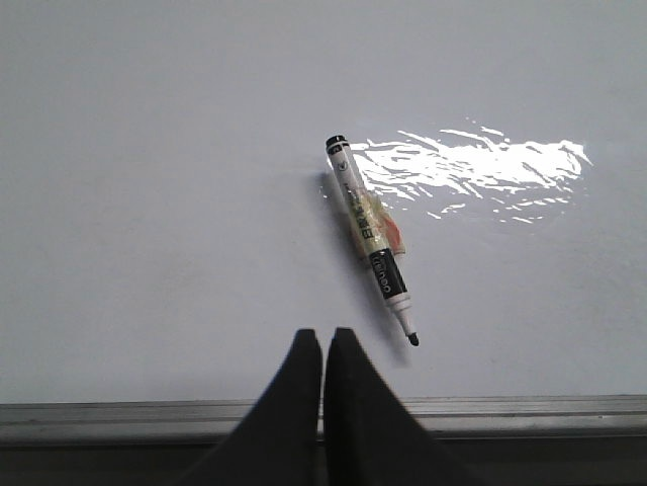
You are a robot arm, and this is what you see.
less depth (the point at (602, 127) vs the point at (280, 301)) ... point at (280, 301)
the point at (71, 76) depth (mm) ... 356
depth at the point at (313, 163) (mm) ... 340
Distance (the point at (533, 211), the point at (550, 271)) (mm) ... 42
